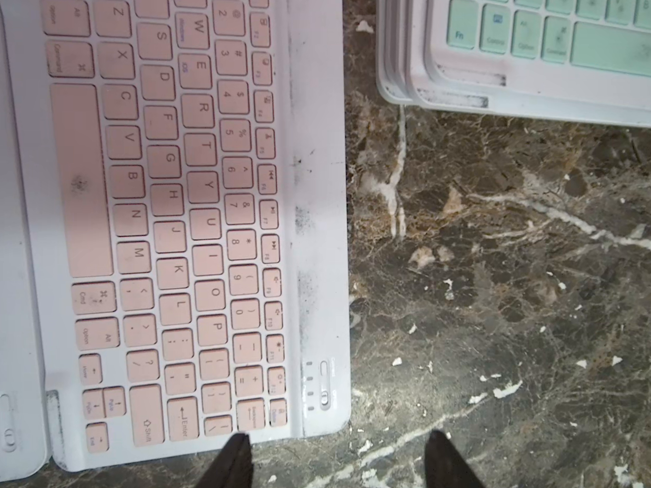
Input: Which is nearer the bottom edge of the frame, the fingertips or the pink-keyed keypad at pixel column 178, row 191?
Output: The fingertips are closer to the bottom edge than the pink-keyed keypad at pixel column 178, row 191.
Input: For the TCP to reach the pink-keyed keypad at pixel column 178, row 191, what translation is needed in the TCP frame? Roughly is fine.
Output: It's 3 inches left, 1 inch up and 4 inches forward.
